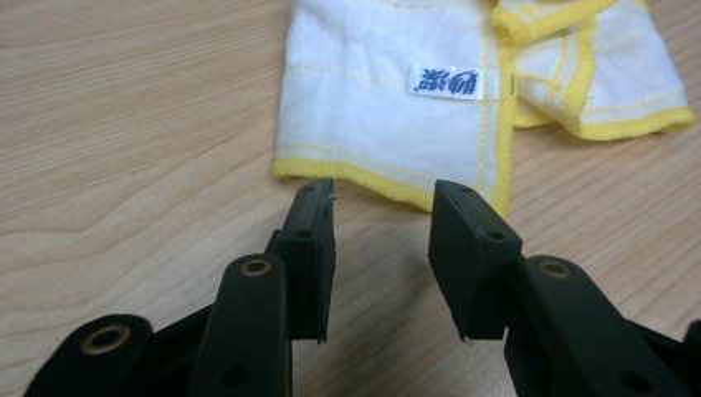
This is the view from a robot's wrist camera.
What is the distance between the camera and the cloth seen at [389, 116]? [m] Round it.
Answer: 0.13 m
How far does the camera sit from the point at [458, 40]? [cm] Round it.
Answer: 14 cm
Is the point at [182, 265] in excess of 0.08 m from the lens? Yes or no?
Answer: yes
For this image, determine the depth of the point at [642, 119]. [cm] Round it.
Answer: 13 cm
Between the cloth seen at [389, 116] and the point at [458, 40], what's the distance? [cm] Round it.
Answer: 5 cm
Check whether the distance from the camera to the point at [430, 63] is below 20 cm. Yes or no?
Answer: yes
